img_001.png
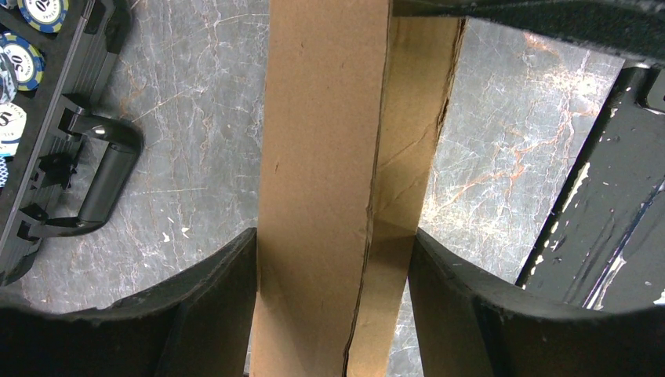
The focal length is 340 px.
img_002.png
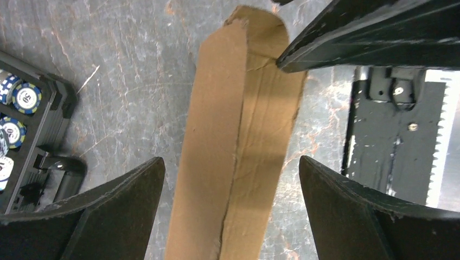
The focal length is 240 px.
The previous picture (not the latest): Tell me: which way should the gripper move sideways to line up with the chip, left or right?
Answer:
left
